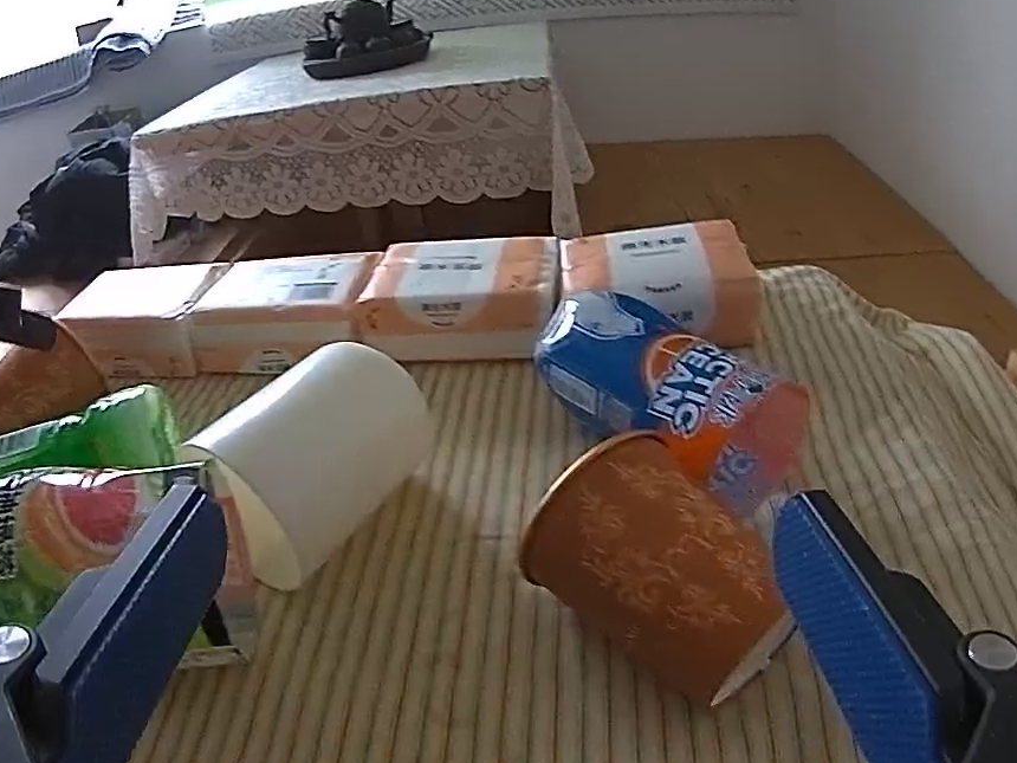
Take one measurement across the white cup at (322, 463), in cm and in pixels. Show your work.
True size: about 6.8 cm
Edge pixels: (268, 386), (363, 520)
Apparent size = sqrt((363 - 268)^2 + (520 - 386)^2) = 164 px
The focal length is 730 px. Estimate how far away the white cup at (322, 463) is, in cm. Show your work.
Depth = focal length * true size / apparent size = 730 * 6.8 / 164 = 30.3 cm
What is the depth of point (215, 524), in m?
0.104
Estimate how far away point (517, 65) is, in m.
1.143
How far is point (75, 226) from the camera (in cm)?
131.9
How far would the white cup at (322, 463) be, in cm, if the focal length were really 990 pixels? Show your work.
Depth = focal length * true size / apparent size = 990 * 6.8 / 164 = 41.0 cm
